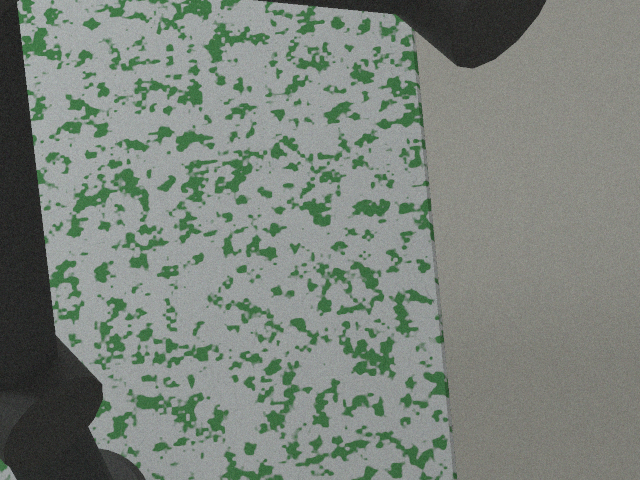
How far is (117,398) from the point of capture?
1205mm

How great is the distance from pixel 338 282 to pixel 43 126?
0.23 meters

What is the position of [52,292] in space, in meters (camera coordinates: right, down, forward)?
(-0.163, 0.032, 1.246)

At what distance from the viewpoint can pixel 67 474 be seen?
104.4cm

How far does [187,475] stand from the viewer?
46.29 inches

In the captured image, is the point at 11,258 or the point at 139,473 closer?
the point at 11,258

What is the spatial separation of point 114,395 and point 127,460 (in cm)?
6.7

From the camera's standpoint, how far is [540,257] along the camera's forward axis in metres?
2.22

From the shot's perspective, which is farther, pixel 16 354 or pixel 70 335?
pixel 70 335

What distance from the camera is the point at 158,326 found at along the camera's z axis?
1226 millimetres

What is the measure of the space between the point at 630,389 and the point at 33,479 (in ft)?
3.90

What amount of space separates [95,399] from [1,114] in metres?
0.23

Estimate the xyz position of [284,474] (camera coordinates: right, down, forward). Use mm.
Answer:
(-20, 134, 1170)

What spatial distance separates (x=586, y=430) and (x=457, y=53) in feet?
4.41

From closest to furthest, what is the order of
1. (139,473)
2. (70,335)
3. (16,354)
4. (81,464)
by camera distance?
(16,354)
(81,464)
(139,473)
(70,335)

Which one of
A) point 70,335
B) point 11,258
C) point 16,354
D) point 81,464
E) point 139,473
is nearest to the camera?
point 11,258

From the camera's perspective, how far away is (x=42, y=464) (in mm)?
1025

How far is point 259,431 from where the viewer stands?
118.5 centimetres

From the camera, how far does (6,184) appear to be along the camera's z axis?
2.756 feet

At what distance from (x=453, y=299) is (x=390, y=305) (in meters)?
1.00

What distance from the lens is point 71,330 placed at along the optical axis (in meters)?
1.23

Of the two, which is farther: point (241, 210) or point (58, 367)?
point (241, 210)

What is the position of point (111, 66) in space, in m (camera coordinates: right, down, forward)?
(-0.135, -0.113, 1.326)
